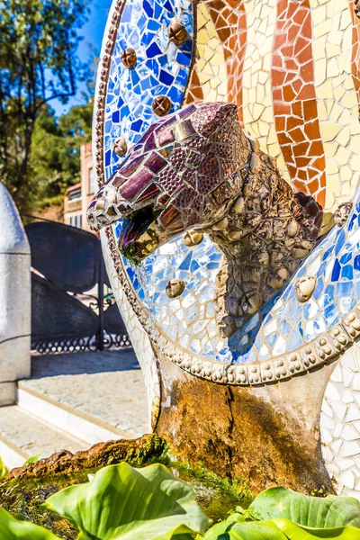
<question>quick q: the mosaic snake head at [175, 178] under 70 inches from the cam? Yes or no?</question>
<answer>no</answer>
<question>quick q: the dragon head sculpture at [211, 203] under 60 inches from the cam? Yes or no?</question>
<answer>no</answer>
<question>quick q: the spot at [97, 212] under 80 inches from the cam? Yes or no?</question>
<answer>no</answer>
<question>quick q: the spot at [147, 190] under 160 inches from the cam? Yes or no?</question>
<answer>yes</answer>
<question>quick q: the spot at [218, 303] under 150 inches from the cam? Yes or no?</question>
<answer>yes</answer>
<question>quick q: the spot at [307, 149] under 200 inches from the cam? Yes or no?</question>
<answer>yes</answer>
